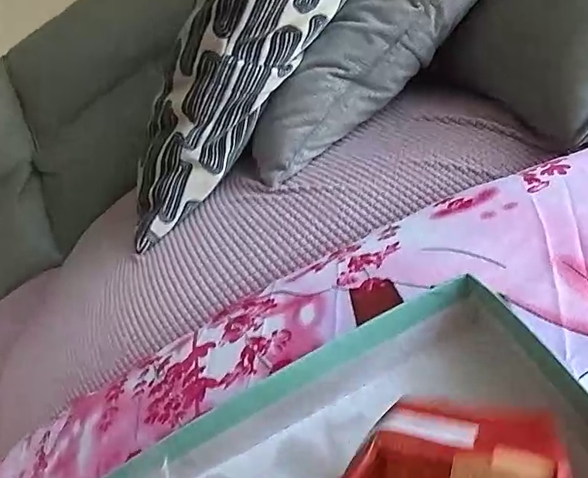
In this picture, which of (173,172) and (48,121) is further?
(48,121)

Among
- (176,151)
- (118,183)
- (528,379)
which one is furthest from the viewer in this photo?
(118,183)

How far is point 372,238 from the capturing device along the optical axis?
0.331 m

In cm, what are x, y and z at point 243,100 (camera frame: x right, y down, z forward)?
(-5.2, -13.1, 43.7)

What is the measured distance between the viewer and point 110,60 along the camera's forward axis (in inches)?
35.49

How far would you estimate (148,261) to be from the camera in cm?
47.7

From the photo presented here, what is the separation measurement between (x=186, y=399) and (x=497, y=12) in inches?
16.94

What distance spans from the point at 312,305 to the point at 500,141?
227 mm

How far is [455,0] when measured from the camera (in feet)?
1.345

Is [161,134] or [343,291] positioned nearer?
[343,291]

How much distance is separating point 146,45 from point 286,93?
593 millimetres

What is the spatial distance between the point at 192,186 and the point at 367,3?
24.7 cm

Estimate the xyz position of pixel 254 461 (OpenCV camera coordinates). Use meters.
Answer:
(-0.023, 0.107, 0.218)

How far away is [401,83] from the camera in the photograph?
1.518 feet

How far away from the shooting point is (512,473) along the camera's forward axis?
0.110 meters

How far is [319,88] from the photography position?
17.44 inches

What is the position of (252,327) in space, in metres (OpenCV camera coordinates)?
(-0.028, 0.057, 0.310)

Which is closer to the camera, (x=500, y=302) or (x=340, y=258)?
(x=500, y=302)

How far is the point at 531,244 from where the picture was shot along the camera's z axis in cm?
25.0

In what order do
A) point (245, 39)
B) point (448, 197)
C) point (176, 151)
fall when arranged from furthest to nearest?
point (176, 151) > point (245, 39) > point (448, 197)

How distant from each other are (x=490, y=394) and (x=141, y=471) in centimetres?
18.4

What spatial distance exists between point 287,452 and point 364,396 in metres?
0.047

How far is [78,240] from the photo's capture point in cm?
93.3
